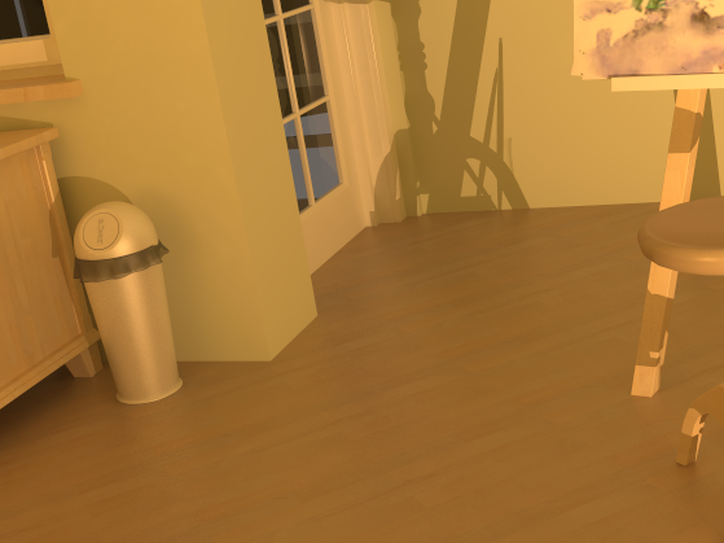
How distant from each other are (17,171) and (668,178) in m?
1.71

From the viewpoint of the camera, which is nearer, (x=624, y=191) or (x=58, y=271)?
(x=58, y=271)

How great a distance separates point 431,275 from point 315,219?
504 millimetres

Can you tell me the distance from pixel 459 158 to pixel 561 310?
48.1 inches

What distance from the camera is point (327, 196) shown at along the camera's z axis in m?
4.11

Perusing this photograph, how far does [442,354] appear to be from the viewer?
10.2 feet

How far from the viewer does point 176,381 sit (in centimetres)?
317

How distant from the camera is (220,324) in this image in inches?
129

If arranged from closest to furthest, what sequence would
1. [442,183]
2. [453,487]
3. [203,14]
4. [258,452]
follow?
1. [453,487]
2. [258,452]
3. [203,14]
4. [442,183]

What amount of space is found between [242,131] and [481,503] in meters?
1.30

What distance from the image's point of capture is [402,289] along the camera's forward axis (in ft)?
12.0

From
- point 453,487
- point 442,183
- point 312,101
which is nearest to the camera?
point 453,487

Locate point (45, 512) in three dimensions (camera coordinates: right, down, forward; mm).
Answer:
(-703, 536, 2606)

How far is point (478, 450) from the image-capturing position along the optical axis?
8.35ft

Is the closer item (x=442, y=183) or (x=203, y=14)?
(x=203, y=14)

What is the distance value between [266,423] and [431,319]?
705mm

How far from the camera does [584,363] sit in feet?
9.49

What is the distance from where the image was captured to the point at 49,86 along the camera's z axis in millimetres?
3142

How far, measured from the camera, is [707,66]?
2379 millimetres

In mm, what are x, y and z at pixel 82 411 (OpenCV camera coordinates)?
(-749, 375, 3126)

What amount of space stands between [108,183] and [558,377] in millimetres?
1365

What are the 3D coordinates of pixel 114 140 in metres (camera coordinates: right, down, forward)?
(-0.68, -0.36, 3.19)

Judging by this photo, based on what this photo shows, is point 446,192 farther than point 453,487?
Yes
